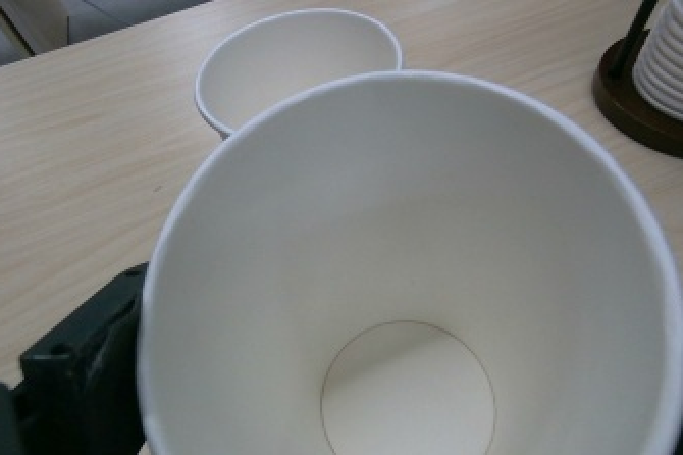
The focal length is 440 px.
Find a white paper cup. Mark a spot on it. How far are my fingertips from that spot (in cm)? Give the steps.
Where the fingertips would meet: at (376, 274), depth ≈ 11.4 cm
White paper cup: at (312, 45), depth ≈ 18.6 cm
Ahead = object depth - fingertip depth = 18.6 - 11.4 = 7.2 cm
Right of the fingertips ≈ -2.0 cm
Down from the fingertips ≈ -9.1 cm
Distance = √(ahead² + right² + down²) = √(7.2² + (-2.0)² + (-9.1)²) = 11.8 cm
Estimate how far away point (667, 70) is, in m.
0.221
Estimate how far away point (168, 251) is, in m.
0.074
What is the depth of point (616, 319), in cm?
6.9
